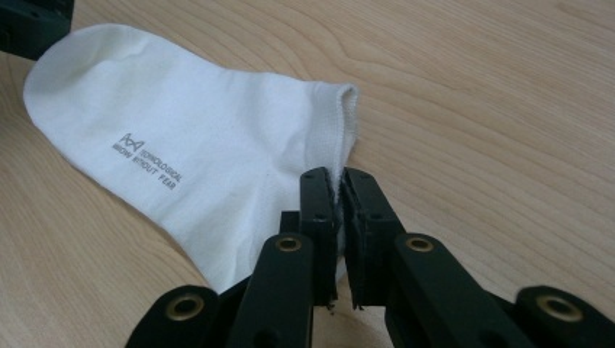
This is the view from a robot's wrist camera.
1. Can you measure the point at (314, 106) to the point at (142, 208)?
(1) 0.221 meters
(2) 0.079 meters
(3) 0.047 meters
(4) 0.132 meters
(2) 0.079 meters
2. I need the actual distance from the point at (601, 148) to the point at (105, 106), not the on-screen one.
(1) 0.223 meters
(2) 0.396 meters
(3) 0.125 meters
(1) 0.223 meters
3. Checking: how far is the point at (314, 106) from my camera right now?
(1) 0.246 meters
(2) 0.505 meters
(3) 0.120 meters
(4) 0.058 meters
(3) 0.120 meters
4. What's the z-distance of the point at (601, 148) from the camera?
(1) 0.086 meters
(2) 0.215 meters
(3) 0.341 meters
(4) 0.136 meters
(4) 0.136 meters
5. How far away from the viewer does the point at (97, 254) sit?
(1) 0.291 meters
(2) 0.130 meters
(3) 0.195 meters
(2) 0.130 meters
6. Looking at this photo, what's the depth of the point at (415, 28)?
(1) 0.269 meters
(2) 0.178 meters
(2) 0.178 meters
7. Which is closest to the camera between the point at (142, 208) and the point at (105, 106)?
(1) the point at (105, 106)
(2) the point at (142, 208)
(2) the point at (142, 208)
